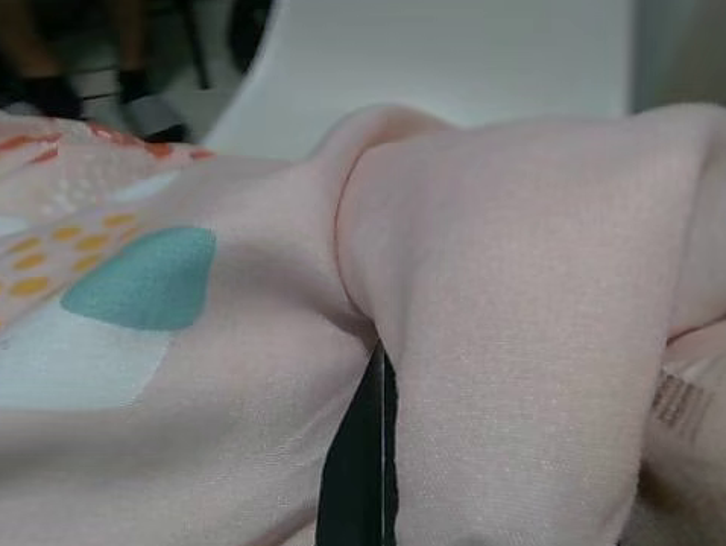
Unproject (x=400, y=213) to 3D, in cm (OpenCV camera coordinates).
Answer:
(0.6, -0.9, 9.4)

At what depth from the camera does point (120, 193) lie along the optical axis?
0.531 ft

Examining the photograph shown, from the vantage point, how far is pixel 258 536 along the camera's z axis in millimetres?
93

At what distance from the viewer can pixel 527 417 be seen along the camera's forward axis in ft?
0.205

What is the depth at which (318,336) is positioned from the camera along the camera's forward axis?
10.7 cm

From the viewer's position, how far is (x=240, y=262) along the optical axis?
106 millimetres

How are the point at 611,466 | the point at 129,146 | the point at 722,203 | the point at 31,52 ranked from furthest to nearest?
the point at 31,52
the point at 129,146
the point at 722,203
the point at 611,466

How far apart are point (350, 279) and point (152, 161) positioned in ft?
0.332

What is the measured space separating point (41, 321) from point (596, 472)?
3.44 inches

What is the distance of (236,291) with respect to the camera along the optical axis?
0.106 meters

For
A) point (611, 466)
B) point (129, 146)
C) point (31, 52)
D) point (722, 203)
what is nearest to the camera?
point (611, 466)

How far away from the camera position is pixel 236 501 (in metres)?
0.096

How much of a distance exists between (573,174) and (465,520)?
0.042 m

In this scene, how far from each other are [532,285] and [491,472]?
0.020 meters

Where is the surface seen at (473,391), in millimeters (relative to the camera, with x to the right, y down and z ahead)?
(12, 13, 66)

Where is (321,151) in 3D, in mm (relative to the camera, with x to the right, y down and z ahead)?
(-8, -23, 118)

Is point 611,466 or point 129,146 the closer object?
point 611,466

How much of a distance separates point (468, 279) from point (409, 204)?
0.025 metres

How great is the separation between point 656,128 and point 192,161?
12.5 cm

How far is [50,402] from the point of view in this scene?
96mm

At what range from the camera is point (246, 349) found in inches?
4.04

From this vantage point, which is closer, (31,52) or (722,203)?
(722,203)

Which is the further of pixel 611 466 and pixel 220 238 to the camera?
pixel 220 238
